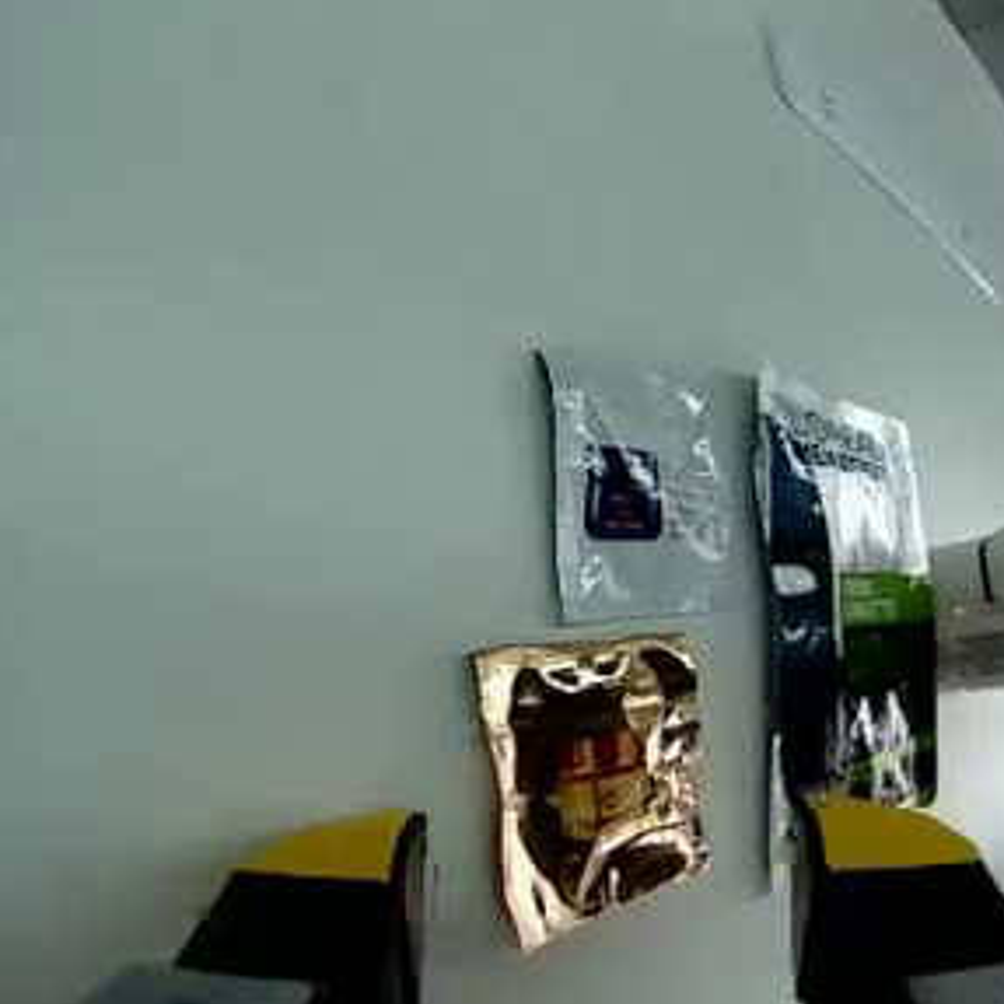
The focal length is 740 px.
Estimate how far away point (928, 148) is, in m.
0.47
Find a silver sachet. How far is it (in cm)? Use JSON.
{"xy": [634, 484], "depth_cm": 18.0}
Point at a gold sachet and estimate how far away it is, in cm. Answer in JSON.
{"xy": [596, 781], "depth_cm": 15.0}
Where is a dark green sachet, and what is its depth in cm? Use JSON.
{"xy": [848, 610], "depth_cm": 23.0}
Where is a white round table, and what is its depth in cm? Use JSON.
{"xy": [8, 330], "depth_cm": 8.9}
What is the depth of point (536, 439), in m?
0.16
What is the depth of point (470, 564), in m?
0.14
